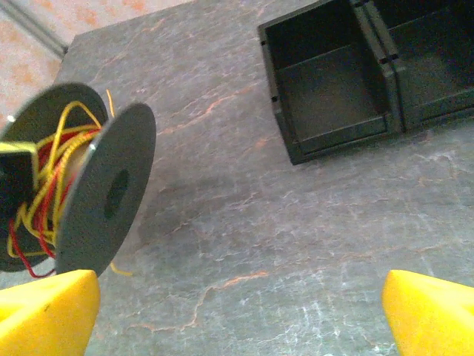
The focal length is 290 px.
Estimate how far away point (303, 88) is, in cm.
39.8
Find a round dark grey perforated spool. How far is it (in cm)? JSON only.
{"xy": [37, 119], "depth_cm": 25.0}
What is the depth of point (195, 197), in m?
0.399
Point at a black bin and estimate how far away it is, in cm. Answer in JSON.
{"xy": [331, 76], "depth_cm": 38.8}
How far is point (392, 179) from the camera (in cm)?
31.2
